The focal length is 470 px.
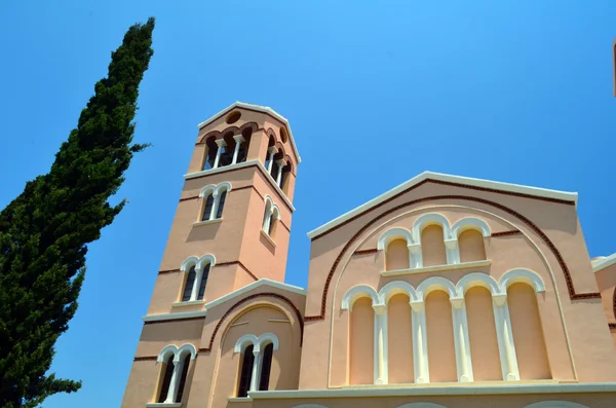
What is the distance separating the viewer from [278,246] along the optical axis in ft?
76.3

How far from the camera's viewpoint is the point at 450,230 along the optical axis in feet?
47.8

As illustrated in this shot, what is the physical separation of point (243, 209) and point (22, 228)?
8.53 meters

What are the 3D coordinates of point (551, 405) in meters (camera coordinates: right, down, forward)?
(5.16, 4.26, 10.04)

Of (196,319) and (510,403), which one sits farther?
(196,319)

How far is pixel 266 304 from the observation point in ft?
53.7

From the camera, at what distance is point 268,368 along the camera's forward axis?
15445 millimetres

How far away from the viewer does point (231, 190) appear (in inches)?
860

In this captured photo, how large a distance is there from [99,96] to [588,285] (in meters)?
18.5

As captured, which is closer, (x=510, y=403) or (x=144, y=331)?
(x=510, y=403)

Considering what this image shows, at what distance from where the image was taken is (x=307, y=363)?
1386 centimetres

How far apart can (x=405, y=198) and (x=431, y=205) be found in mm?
924

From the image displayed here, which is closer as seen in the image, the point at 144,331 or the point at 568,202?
the point at 568,202

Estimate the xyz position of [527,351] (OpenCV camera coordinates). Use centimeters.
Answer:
(560, 378, 1212)

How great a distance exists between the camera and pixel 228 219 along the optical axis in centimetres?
2083

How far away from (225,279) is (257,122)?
8.81m

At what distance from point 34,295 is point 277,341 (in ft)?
24.4

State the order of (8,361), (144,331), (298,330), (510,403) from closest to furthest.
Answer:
(510,403)
(8,361)
(298,330)
(144,331)

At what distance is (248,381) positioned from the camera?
1551cm

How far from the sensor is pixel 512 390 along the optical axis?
10.3 meters

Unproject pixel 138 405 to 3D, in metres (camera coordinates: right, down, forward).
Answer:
(-6.01, 7.12, 16.78)

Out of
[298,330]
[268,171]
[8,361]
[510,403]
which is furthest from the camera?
[268,171]

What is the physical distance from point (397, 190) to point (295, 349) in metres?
6.18
